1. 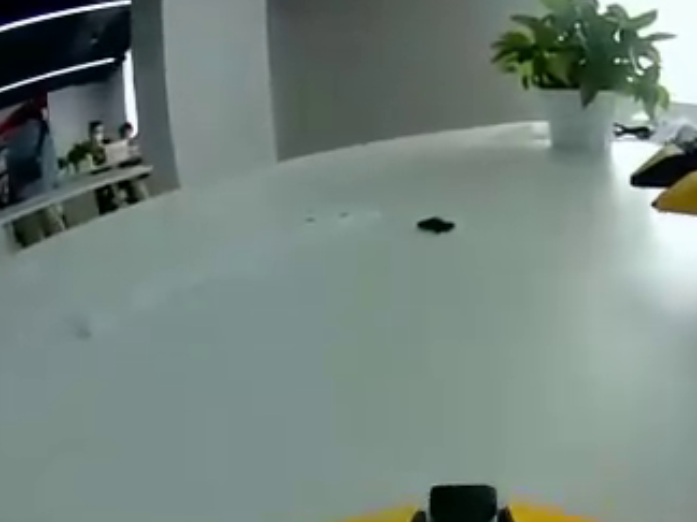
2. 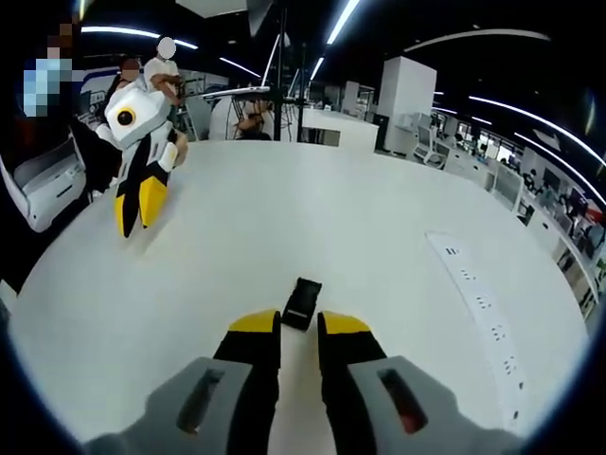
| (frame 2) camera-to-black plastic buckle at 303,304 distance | 0.135 metres |
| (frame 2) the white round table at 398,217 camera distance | 0.276 metres |
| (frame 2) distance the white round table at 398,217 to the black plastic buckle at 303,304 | 0.213 metres |
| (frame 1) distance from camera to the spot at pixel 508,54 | 0.888 metres |
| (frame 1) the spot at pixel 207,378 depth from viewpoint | 0.217 metres |
